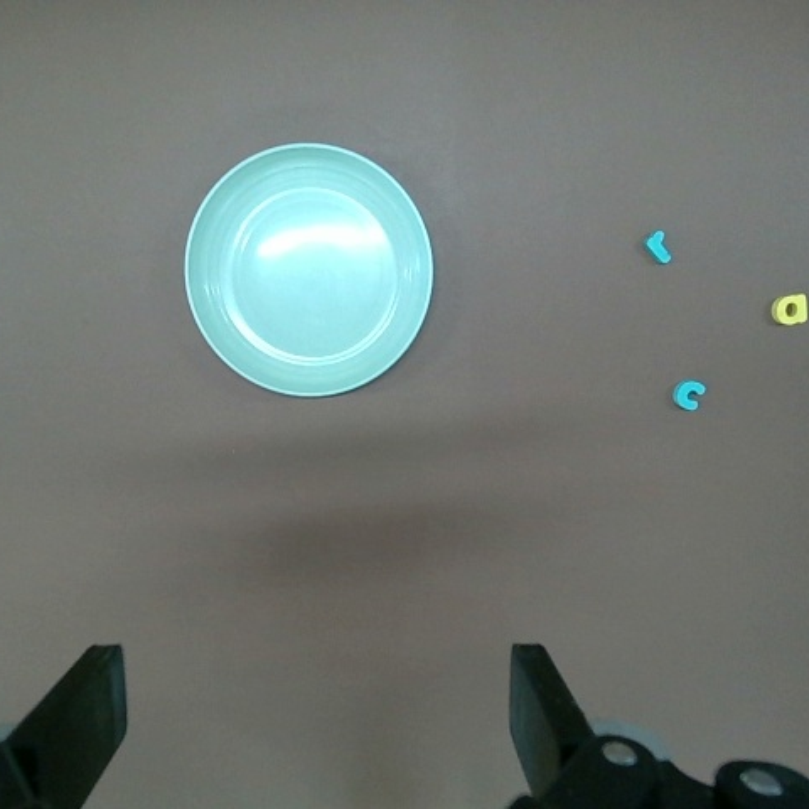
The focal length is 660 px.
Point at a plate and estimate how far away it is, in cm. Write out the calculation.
Location: (309, 245)
Edges: (309, 144), (309, 395)
Apparent size = 395 - 144 = 251 px
True size ≈ 19.8 cm
Distance from the camera = focal length · true size / apparent size = 660 · 19.8 / 251 = 52.1 cm
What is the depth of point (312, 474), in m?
0.57
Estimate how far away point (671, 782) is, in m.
0.10
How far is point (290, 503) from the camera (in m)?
0.57
